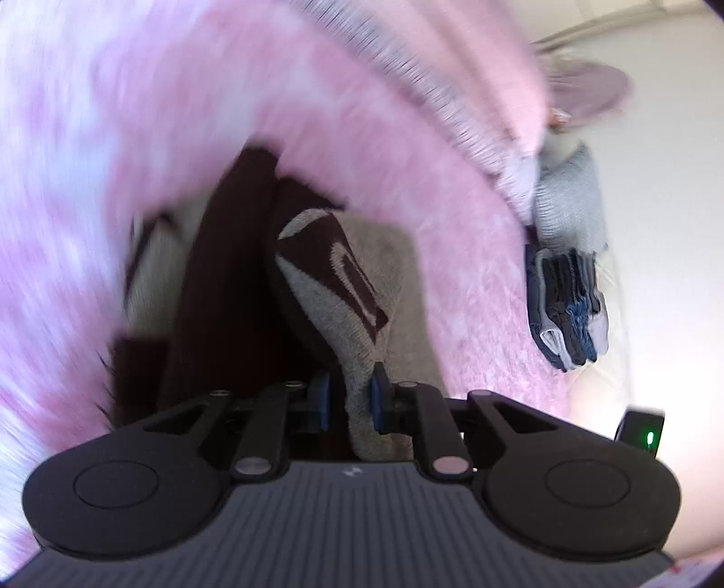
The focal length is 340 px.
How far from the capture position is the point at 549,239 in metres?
0.879

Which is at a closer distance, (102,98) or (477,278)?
(102,98)

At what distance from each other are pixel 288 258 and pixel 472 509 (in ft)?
0.371

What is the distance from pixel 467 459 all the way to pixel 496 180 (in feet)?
2.601

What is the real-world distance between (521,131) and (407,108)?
230mm

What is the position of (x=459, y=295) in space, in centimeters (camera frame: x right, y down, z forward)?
(15.2, 0.6, 48.3)

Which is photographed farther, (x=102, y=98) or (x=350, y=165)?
(x=350, y=165)

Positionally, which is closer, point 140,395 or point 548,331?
point 140,395

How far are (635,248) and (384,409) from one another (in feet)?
4.963

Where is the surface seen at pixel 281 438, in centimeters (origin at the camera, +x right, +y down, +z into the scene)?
(-1.7, 3.4, 7.1)

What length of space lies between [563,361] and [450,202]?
631mm

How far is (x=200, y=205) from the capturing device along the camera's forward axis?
0.192 m

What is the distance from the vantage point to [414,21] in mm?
375

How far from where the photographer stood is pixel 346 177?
0.344 meters

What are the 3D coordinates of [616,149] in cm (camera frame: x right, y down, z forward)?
(124.8, -68.4, 115.3)

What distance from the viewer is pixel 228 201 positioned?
168 mm

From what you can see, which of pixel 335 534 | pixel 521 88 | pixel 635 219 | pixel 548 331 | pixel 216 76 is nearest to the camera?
pixel 335 534

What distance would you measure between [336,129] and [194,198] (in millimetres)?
211

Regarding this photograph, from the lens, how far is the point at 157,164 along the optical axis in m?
0.181

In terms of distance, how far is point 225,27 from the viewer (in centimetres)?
24.3

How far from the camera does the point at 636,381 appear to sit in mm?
809

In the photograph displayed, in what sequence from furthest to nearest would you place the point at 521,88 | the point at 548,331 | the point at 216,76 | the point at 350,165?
the point at 548,331 → the point at 521,88 → the point at 350,165 → the point at 216,76

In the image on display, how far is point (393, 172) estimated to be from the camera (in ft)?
1.392
